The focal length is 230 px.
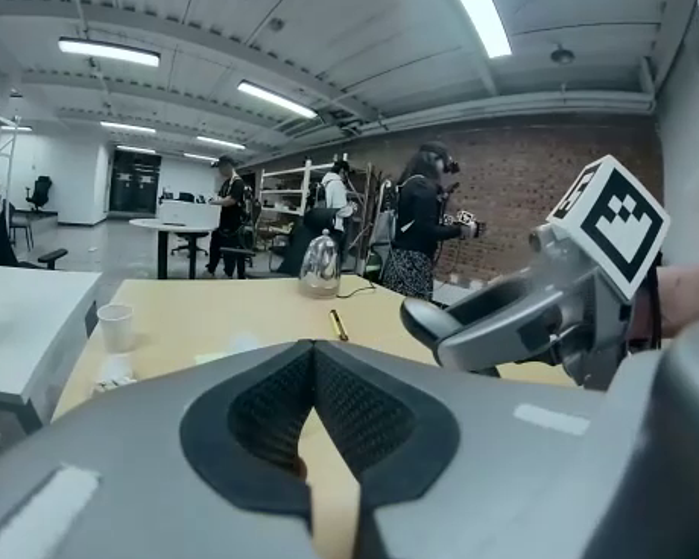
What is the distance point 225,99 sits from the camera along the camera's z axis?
2.736 meters

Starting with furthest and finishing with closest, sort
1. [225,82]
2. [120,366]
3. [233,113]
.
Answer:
[233,113] → [225,82] → [120,366]

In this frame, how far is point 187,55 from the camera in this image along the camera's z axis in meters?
1.489

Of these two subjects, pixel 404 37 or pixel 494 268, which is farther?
pixel 494 268

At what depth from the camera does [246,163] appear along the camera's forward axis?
15.918 feet

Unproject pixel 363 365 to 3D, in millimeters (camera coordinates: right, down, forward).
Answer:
(6, 33, 89)

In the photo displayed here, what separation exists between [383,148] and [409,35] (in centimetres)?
192.9

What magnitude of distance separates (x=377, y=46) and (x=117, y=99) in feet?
14.658

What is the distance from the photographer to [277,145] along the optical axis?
4517 mm

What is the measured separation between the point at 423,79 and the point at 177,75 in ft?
11.250

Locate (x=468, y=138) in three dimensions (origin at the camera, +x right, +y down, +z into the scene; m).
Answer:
(1.641, -1.749, 2.561)

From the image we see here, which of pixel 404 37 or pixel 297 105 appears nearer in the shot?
pixel 404 37

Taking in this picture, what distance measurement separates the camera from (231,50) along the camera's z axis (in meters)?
1.440

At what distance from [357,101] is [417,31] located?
1.602 metres

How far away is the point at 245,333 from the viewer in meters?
0.501

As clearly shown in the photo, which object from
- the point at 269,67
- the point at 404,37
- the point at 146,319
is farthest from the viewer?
the point at 269,67

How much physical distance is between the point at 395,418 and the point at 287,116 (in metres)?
4.678

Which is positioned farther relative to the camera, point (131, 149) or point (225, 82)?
point (131, 149)

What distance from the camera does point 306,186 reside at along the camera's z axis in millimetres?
3778

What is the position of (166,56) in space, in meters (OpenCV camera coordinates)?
(-2.167, -2.657, 1.408)

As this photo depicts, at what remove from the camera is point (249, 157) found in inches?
188.68

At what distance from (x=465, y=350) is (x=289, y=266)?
4.846 feet

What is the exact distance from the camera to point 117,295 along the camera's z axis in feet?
1.504
